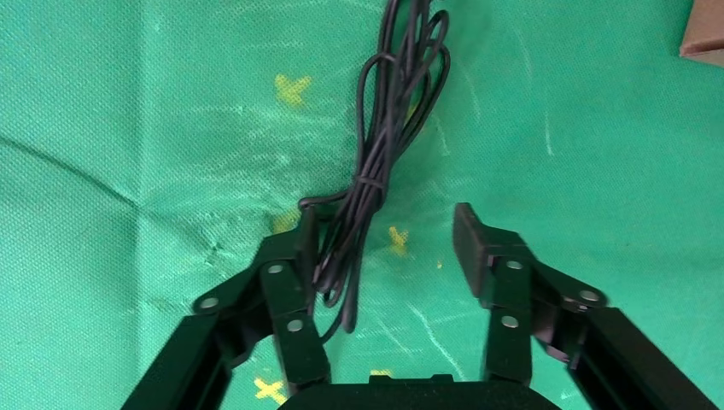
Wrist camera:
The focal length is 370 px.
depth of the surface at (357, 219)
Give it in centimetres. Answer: 16
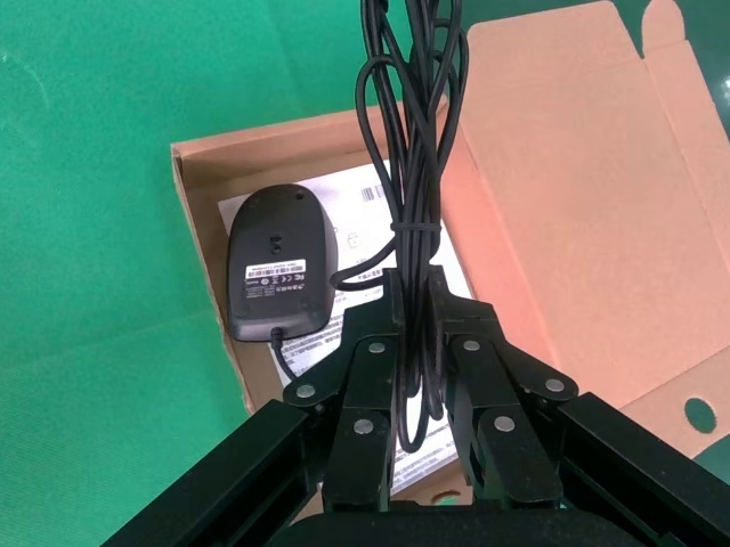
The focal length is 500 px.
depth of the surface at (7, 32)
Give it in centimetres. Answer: 31
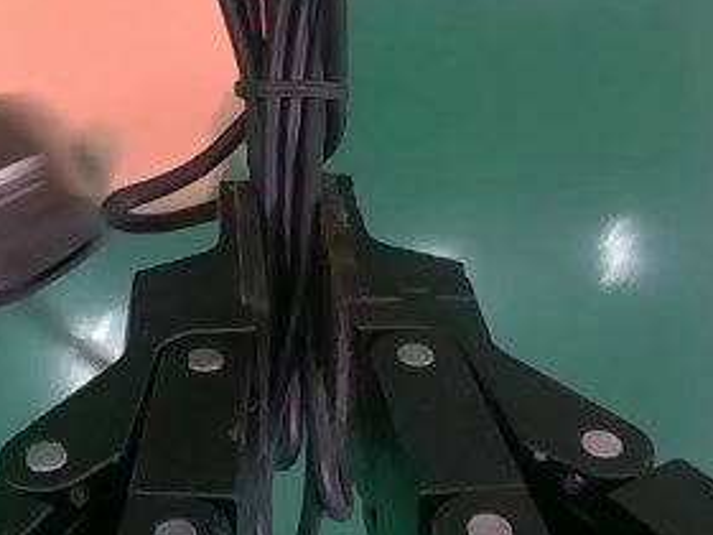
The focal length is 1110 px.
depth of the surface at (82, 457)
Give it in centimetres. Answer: 10
